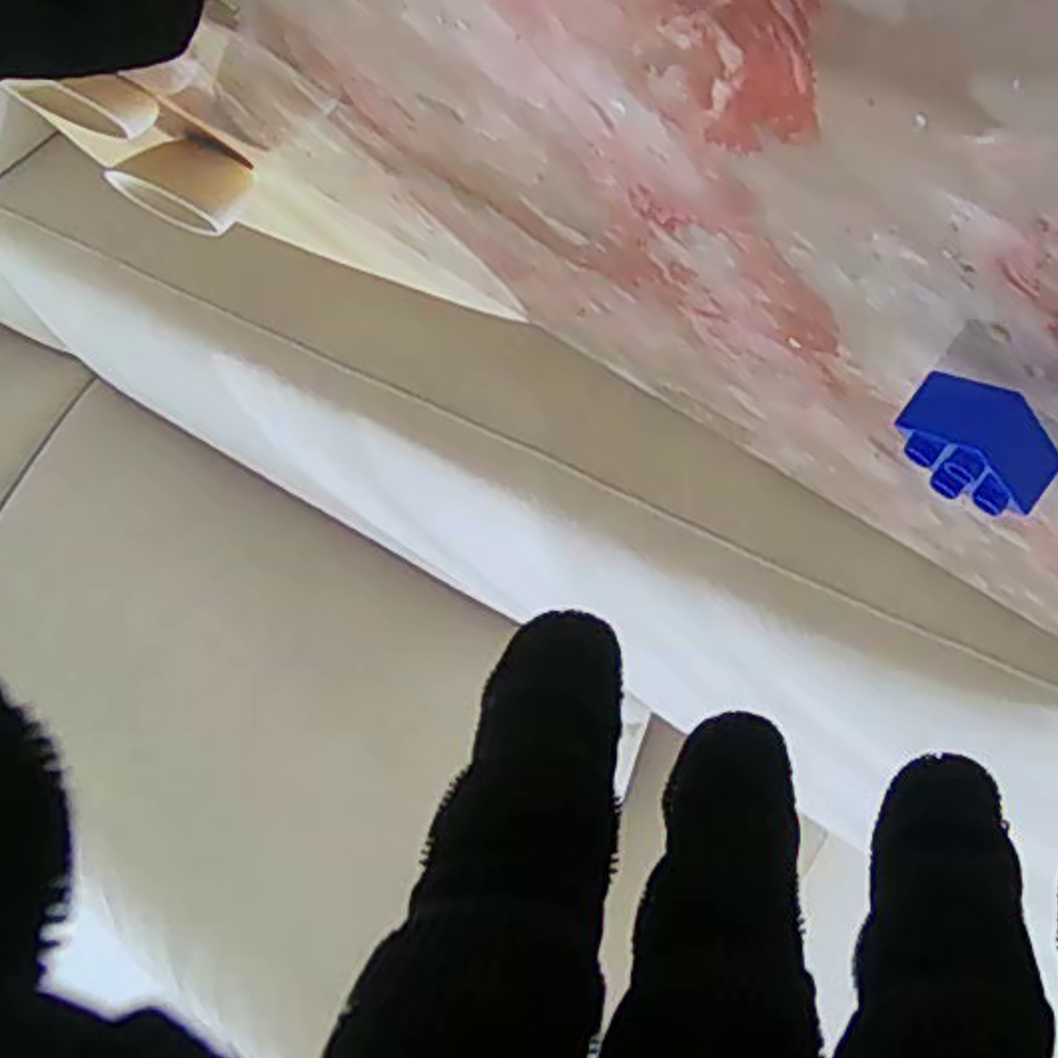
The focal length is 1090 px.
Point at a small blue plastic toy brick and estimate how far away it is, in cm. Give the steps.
Position in the image: (983, 446)
Endpoints: (912, 395), (1045, 492)
Span in pixels = sqrt((1045 - 912)**2 + (492 - 395)**2) = 165 px
Real span ~ 4.2 cm
Distance from the camera = focal length * real span / span in pixels = 1090 * 4.2 / 165 = 27.7 cm
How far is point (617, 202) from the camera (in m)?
0.333
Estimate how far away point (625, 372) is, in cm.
51.1
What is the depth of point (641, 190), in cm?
31.3
